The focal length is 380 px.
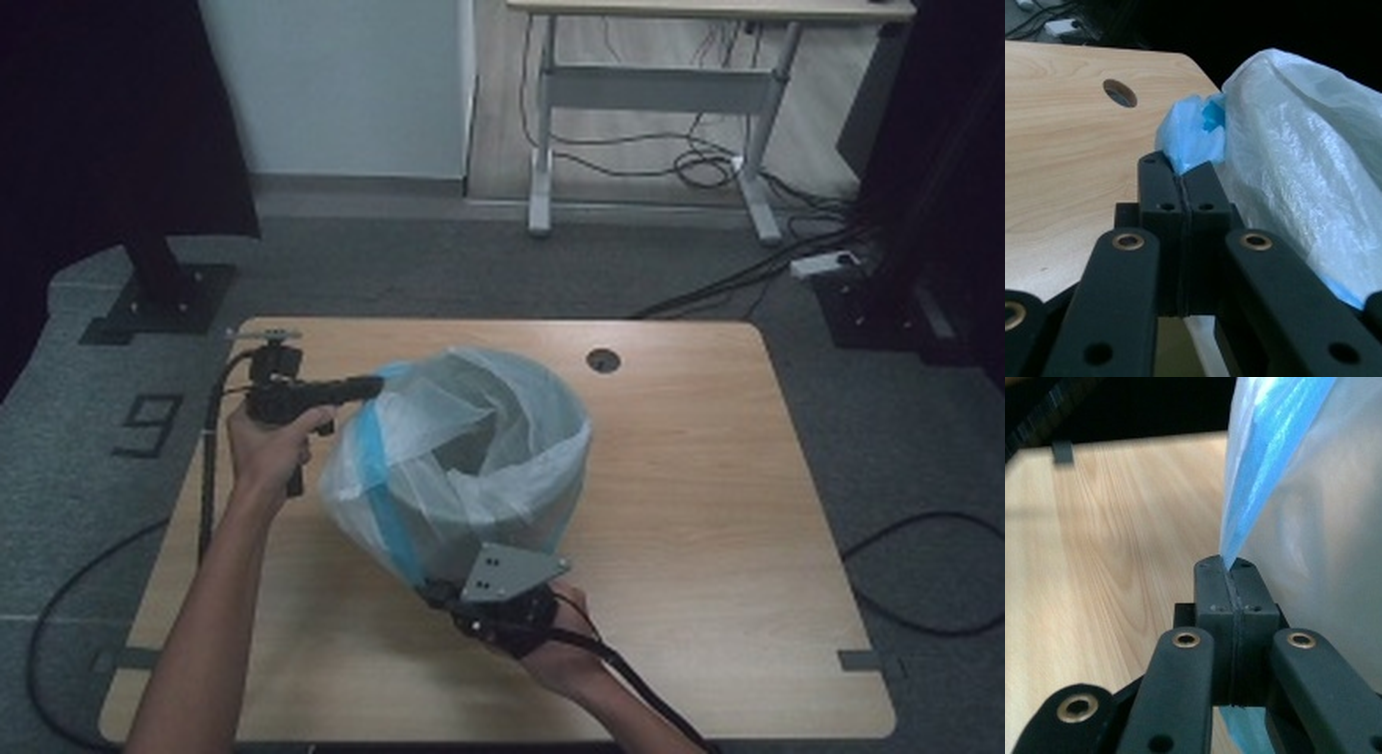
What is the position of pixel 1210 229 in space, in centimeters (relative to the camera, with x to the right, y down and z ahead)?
(0.4, 1.0, 8.9)

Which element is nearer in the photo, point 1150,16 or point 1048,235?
point 1048,235

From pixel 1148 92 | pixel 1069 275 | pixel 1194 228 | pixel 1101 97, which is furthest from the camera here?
pixel 1148 92

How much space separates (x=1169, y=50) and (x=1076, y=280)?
152.1cm

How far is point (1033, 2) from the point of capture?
1.651 metres

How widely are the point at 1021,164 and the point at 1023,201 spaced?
38 millimetres

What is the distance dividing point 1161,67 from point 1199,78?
3.37 inches

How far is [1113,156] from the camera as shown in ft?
1.270

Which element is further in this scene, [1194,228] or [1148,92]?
[1148,92]

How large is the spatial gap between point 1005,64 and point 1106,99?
11.6cm

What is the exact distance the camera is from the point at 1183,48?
159.9cm

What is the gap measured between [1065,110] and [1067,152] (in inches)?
2.38

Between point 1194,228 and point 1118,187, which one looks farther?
point 1118,187

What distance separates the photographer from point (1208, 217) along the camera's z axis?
3.47 inches

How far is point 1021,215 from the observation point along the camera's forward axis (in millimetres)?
276

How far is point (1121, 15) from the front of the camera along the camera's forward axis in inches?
60.93

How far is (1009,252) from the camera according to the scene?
25.3cm

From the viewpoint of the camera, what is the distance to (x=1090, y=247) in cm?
30.1

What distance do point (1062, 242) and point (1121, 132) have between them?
0.171m

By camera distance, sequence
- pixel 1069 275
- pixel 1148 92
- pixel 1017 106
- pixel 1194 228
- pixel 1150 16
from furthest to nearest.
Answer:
pixel 1150 16, pixel 1148 92, pixel 1017 106, pixel 1069 275, pixel 1194 228

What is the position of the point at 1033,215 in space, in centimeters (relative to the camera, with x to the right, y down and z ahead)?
(-12.4, 2.1, 28.3)

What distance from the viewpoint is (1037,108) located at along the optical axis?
35.8 centimetres

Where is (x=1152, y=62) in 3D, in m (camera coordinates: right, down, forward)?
(-0.064, -0.190, 0.577)
